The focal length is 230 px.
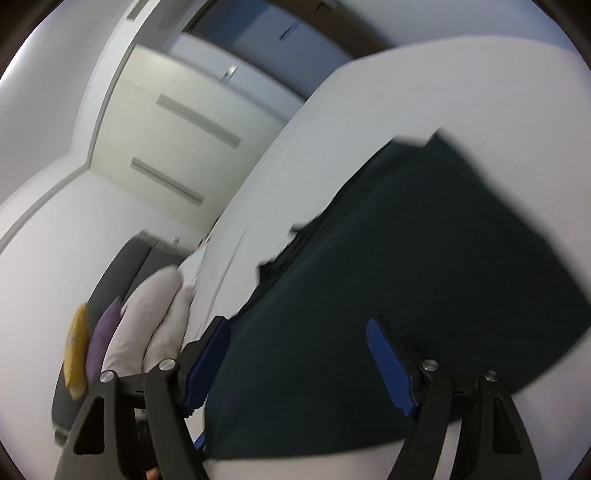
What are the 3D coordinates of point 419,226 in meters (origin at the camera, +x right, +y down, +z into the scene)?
(0.089, -0.011, 0.150)

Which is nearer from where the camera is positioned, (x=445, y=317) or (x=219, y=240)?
(x=445, y=317)

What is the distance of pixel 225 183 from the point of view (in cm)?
225.2

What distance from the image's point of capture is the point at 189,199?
2.309 metres

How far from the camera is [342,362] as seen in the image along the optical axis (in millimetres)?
148

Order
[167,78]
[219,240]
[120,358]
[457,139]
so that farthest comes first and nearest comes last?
[167,78] > [219,240] > [120,358] > [457,139]

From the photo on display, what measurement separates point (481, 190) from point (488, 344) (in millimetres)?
98

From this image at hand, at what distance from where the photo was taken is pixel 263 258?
1.474 feet

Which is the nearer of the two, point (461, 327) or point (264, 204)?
point (461, 327)

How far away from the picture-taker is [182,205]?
91.95 inches

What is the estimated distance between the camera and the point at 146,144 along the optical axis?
1.871 m

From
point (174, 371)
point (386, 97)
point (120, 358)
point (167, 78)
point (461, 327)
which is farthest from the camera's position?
point (167, 78)

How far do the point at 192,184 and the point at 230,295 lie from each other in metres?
2.057

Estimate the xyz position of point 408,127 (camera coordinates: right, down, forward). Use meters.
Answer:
(0.138, -0.141, 0.238)

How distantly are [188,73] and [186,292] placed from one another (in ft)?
6.294

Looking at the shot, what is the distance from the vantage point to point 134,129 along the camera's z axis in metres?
1.746

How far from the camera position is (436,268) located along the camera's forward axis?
0.407ft

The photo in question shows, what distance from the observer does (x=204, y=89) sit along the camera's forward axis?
1.679 meters

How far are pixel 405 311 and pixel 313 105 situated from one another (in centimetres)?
103.8

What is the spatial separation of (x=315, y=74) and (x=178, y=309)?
9.419 ft

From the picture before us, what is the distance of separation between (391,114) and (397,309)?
294 millimetres

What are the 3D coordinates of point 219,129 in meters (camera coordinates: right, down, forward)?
(-0.710, -1.047, 1.929)

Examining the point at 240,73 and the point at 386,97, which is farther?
the point at 240,73
